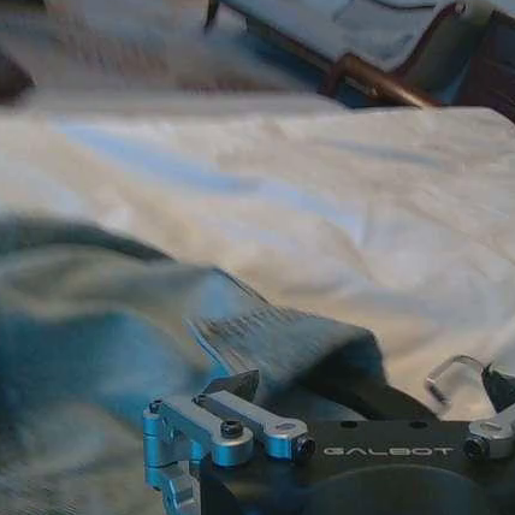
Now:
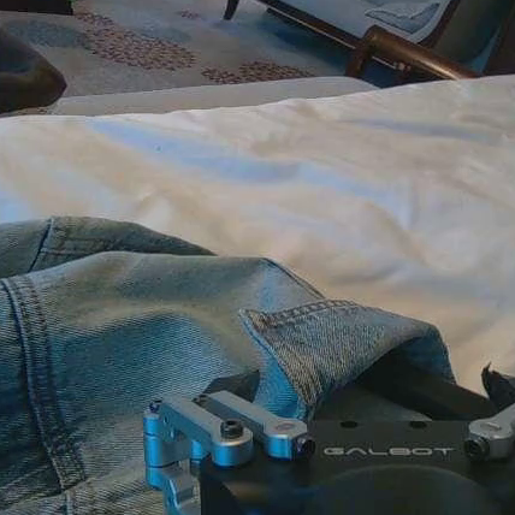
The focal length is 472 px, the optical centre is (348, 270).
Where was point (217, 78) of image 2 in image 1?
[190, 89]
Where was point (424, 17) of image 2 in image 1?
[398, 46]
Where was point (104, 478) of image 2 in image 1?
[48, 461]
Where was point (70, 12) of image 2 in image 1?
[43, 12]
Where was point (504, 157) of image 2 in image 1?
[460, 185]
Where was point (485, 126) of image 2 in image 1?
[444, 155]
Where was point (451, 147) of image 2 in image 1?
[410, 173]
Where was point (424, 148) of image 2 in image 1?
[383, 172]
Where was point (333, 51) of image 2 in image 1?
[309, 70]
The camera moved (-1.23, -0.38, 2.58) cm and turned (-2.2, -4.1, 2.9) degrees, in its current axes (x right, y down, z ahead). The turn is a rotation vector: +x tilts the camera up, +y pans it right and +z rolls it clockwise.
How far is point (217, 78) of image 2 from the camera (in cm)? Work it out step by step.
Match in image 1: (190, 89)
Lens distortion: small
Corrected for the turn = (190, 89) rotated by (2.2, 4.1, -2.9) degrees = (215, 80)
Parallax in x = 215 - 217 = -2 px, too small to triangulate
Depth ~ 250.4 cm
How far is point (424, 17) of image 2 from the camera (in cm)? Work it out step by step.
Match in image 1: (398, 46)
Lens distortion: small
Corrected for the turn = (398, 46) rotated by (2.2, 4.1, -2.9) degrees = (422, 18)
Parallax in x = 422 - 424 = -2 px, too small to triangulate
Depth ~ 265.0 cm
